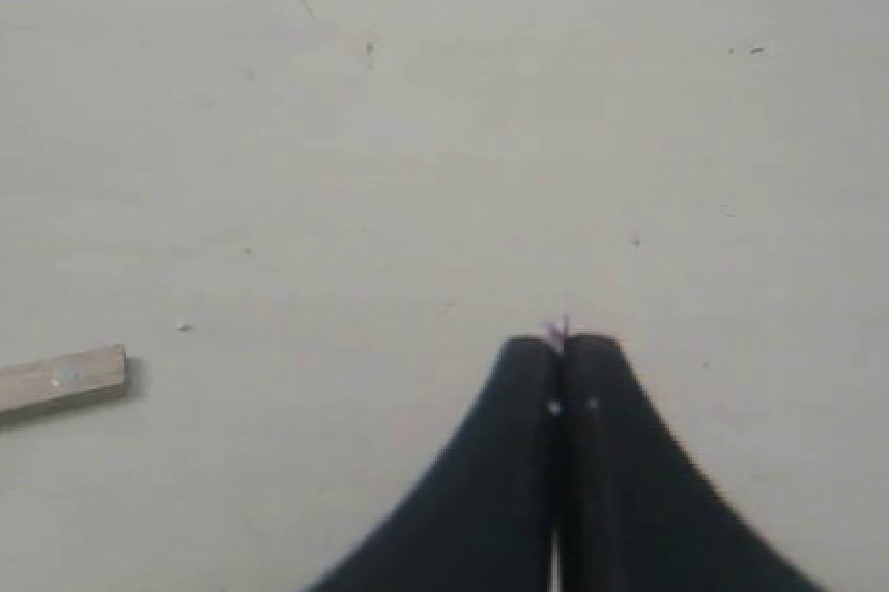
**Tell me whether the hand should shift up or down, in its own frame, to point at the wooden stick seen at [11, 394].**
Down.

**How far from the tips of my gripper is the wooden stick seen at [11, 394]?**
10.8 inches.

